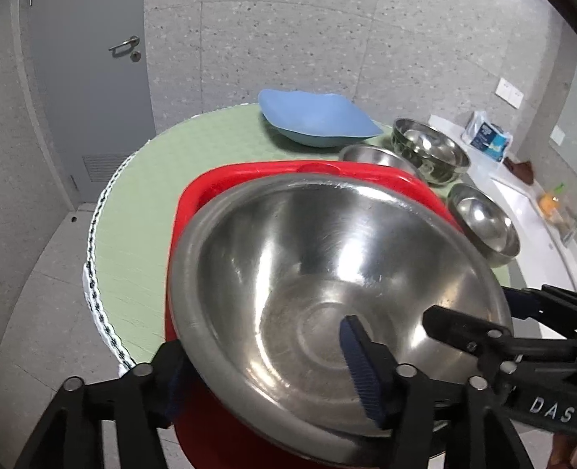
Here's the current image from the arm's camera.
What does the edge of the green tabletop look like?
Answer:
It has a black and white patterned trim.
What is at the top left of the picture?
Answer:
A grey door
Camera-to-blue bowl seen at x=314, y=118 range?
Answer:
The blue bowl seen at x=314, y=118 sits about 0.490 meters away.
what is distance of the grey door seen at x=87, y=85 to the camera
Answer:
0.699 meters or so.
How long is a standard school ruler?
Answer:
A standard school ruler is about 30 centimetres long.
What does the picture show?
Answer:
A black robotic gripper is at a large metal bowl in a red container on a green-topped table, with more bowls behind it and a grey door in the background.
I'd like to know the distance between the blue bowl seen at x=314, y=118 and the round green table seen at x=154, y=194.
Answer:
Around 0.339 meters.
